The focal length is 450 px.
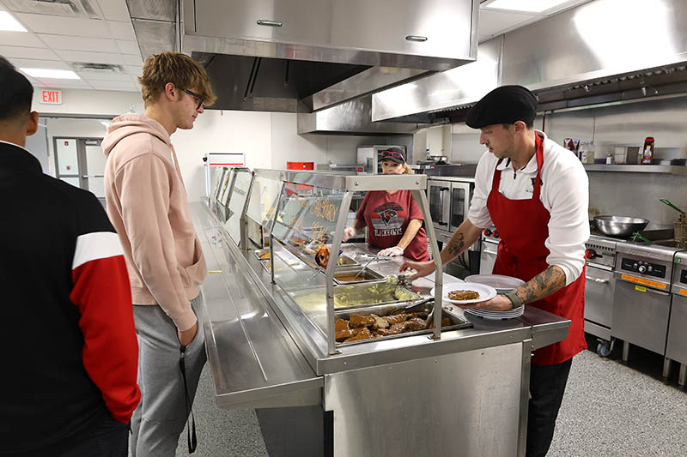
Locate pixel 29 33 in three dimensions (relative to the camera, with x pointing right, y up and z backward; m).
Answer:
(-3.25, 2.03, -4.65)

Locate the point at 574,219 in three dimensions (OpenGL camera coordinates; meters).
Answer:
(0.87, 0.03, -1.69)

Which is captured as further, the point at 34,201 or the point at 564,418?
the point at 564,418

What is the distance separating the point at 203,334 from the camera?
1750 millimetres

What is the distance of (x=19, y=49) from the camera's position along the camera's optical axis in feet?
17.3

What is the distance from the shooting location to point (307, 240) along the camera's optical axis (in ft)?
5.94

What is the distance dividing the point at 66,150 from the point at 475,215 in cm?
1149

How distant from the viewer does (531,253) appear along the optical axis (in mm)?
1947

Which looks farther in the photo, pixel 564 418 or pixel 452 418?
pixel 564 418

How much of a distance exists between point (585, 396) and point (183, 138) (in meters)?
7.25

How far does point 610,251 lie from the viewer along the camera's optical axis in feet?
11.6

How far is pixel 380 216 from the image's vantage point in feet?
10.6

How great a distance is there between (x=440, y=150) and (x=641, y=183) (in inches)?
116

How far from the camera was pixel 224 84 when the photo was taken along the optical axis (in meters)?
3.11

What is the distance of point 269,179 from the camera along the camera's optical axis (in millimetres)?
2541

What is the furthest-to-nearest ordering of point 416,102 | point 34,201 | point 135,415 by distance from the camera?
point 416,102
point 135,415
point 34,201

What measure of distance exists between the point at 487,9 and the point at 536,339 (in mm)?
3125

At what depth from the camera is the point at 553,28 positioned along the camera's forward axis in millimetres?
3973

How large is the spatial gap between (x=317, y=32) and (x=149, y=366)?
4.68 ft

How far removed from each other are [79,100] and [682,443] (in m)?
9.11

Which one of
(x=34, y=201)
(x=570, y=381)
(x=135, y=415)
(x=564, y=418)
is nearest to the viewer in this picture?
(x=34, y=201)

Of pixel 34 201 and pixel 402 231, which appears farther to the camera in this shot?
pixel 402 231

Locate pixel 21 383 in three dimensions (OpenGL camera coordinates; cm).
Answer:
(-75, -36, -104)
